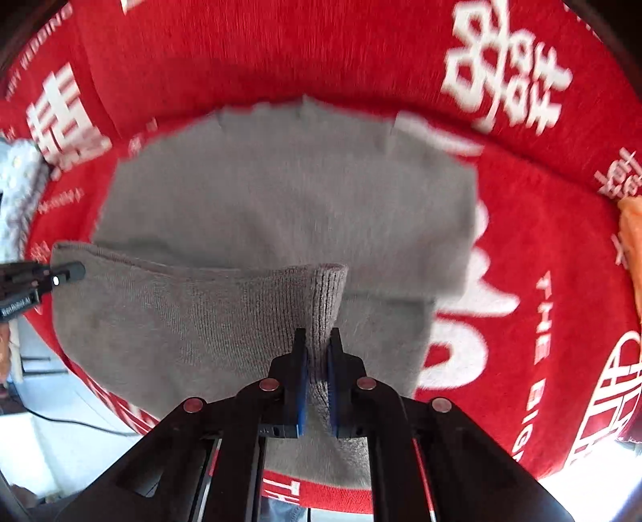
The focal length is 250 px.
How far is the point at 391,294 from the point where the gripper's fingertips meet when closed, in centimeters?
9.0

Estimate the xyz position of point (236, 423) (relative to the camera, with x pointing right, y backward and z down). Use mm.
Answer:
(-23, -64, 45)

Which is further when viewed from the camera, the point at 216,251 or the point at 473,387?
the point at 216,251

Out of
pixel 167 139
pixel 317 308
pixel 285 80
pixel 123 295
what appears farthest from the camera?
pixel 167 139

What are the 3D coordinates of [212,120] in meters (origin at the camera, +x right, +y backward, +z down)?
(-0.147, -0.290, -0.224)

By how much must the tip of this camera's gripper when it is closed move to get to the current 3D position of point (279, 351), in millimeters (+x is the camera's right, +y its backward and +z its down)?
(-22, -20, 11)

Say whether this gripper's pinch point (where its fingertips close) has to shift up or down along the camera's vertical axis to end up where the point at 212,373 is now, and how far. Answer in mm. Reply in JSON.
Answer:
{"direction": "down", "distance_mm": 36}

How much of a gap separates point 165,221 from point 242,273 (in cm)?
16.5

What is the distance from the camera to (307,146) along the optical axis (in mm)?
245

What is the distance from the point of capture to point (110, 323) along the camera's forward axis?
18.6 centimetres

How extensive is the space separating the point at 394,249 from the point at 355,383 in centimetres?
14.2

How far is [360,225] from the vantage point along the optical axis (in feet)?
0.694

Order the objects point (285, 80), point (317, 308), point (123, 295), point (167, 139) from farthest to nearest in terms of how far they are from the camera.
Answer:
point (167, 139)
point (285, 80)
point (123, 295)
point (317, 308)

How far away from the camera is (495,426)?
15.4cm

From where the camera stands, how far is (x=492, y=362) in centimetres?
17.0

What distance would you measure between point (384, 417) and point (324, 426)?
0.301 feet

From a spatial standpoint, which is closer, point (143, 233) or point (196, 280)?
point (196, 280)

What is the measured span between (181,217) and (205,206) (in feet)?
0.107

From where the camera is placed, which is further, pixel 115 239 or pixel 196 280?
pixel 115 239

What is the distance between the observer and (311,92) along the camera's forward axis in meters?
0.241

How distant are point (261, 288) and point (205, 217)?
0.445 ft

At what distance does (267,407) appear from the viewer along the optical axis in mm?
76

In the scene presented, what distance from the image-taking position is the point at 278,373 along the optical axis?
0.093 meters

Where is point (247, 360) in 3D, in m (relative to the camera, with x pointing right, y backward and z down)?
(-0.044, -0.155, 0.057)

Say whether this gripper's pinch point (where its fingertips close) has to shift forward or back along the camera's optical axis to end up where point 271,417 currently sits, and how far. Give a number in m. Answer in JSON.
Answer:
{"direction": "back", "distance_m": 0.056}

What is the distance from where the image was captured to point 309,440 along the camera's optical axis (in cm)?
14.2

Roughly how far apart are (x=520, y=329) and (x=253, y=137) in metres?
0.358
